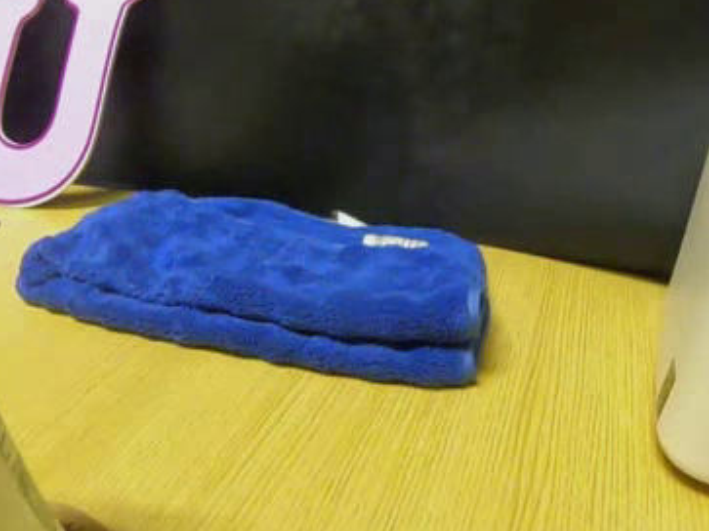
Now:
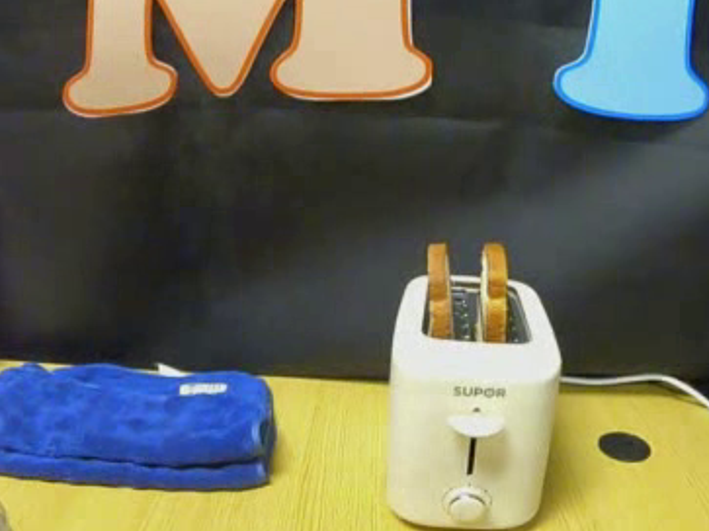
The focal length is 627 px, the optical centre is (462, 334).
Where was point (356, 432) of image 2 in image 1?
[599, 335]
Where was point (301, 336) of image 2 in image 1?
[540, 199]
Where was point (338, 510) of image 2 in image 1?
[577, 442]
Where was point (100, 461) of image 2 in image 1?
[229, 317]
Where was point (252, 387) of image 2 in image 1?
[464, 250]
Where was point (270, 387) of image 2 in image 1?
[486, 258]
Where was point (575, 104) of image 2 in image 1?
out of view
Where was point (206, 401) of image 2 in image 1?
[399, 255]
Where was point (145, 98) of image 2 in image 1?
out of view
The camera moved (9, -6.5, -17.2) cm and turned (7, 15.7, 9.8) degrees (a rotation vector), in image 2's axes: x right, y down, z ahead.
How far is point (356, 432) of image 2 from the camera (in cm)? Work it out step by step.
Same point in image 1: (599, 335)
Lens distortion: too large to triangulate
Depth ~ 62.3 cm
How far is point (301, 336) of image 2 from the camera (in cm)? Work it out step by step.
Same point in image 1: (540, 199)
Lens distortion: too large to triangulate
Depth ~ 70.0 cm
